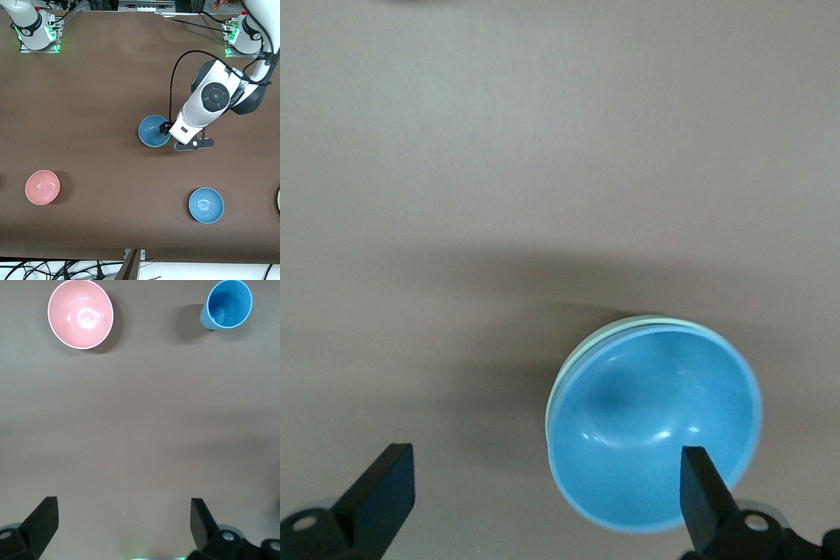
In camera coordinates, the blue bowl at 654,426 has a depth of 0.33 m.
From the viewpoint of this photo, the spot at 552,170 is 0.30 m away.
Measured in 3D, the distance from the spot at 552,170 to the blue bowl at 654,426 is 0.20 m.
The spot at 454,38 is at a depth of 0.28 m.
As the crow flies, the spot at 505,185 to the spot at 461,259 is 0.06 m.
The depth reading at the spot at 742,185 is 0.31 m.
